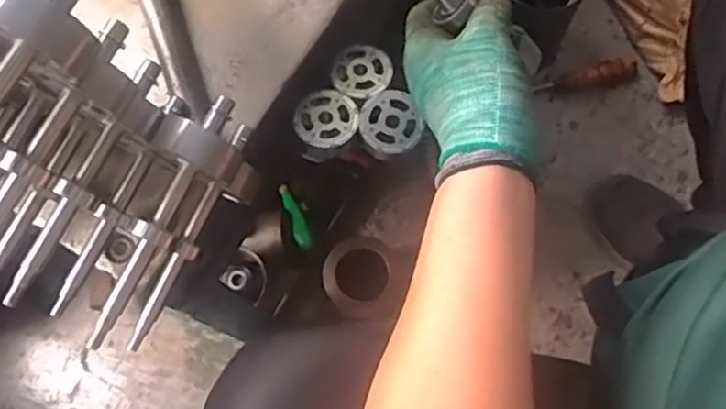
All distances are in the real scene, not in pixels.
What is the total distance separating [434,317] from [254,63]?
251 mm

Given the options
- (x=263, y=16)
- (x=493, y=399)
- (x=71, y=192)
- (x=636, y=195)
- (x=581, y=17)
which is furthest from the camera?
(x=581, y=17)

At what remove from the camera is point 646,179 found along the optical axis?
3.077ft

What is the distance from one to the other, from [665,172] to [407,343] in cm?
69.6

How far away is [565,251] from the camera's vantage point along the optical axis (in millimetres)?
910

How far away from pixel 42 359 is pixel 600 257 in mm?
746

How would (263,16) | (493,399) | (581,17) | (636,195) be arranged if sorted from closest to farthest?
(493,399) < (263,16) < (636,195) < (581,17)

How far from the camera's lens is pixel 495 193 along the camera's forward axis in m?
0.392

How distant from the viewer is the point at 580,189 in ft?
3.101

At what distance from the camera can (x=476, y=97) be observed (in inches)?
15.93

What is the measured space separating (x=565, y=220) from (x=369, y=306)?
30.9cm

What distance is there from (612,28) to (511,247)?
0.737 metres

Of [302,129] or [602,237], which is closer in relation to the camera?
[302,129]

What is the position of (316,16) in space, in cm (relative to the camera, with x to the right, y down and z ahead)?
(-3.6, -14.4, 52.7)

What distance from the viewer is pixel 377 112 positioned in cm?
54.4

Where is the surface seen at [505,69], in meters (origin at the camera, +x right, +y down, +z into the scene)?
(0.085, -0.080, 0.408)

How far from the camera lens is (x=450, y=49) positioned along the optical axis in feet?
1.392

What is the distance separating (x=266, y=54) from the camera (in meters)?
0.519

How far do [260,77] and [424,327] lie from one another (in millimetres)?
241

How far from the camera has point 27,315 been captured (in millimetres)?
915

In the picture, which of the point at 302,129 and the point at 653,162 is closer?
the point at 302,129

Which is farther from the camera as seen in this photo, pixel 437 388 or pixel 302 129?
pixel 302 129

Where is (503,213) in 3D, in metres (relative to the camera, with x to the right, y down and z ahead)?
(0.080, 0.005, 0.390)
